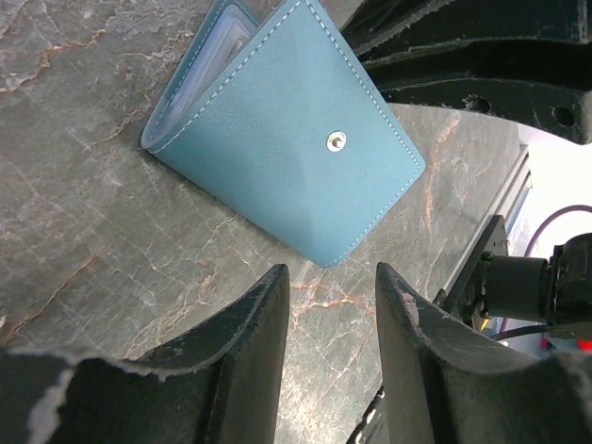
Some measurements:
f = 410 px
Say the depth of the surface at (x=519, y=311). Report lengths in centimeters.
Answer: It's roughly 36cm from the lens.
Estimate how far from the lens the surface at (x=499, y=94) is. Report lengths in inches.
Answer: I'd estimate 5in.
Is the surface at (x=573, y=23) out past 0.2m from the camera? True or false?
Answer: false
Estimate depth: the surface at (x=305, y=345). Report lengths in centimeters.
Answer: Roughly 21cm.
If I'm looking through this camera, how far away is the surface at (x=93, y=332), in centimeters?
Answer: It's roughly 14cm from the lens.
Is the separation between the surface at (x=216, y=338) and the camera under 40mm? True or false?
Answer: false
